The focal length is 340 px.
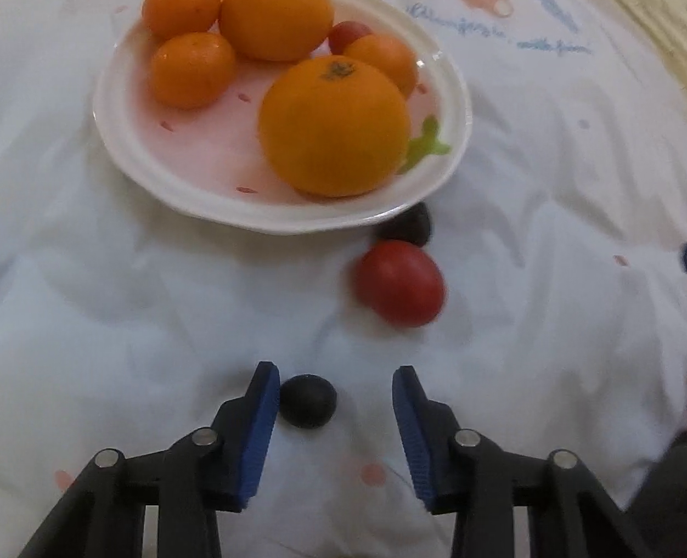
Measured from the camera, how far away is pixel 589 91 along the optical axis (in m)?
0.224

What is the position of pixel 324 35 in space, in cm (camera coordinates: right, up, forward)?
(-0.9, 13.3, 14.9)

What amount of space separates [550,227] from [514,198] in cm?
3.0

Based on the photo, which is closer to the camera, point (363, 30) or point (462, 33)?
point (363, 30)

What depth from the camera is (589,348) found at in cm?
15.0

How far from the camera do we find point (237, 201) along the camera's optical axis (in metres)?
0.123

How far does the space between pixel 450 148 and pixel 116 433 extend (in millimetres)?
193

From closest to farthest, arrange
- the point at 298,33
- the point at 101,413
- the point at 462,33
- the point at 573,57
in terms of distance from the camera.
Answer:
the point at 101,413, the point at 298,33, the point at 462,33, the point at 573,57

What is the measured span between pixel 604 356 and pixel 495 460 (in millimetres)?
143

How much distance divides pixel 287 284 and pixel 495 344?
0.328ft

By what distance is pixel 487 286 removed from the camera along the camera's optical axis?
0.157m

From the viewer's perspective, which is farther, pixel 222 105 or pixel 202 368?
pixel 222 105

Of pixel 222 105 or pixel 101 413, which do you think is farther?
pixel 222 105

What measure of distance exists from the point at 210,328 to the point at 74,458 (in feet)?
0.267

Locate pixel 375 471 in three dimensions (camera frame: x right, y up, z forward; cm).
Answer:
(1.4, -7.9, 12.3)

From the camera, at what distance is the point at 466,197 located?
0.545 feet

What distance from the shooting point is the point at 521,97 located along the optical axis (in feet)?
0.646

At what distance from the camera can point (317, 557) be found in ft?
0.335

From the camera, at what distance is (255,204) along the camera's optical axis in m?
0.125

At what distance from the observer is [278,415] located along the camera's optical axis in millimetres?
123

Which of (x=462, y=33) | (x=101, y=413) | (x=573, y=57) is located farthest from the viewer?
(x=573, y=57)

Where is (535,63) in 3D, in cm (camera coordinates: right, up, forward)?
(17.1, 19.1, 21.7)

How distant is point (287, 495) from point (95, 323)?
0.103m
